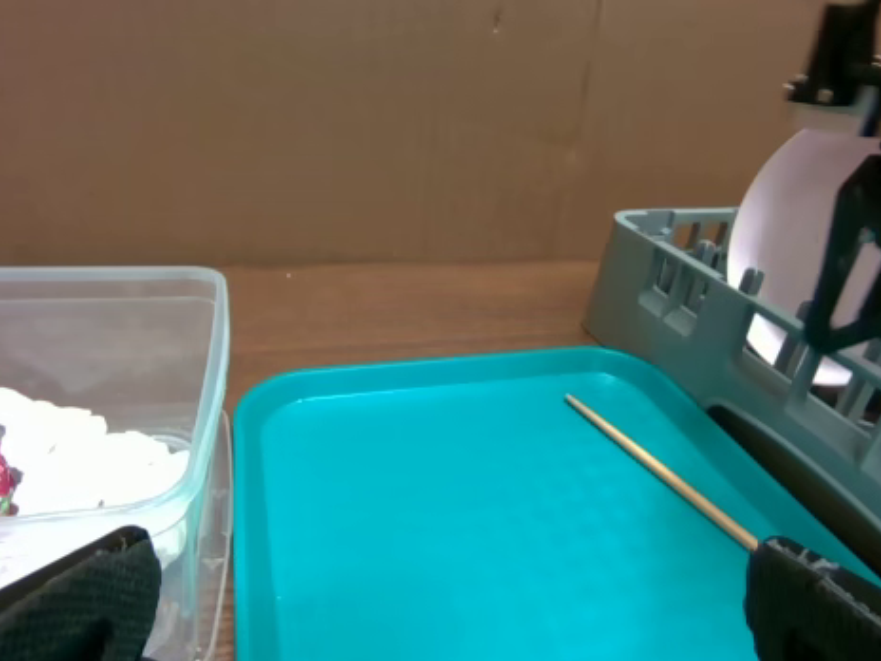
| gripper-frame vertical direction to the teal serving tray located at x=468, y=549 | Down. |
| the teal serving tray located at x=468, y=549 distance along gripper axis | 0.16 m. |
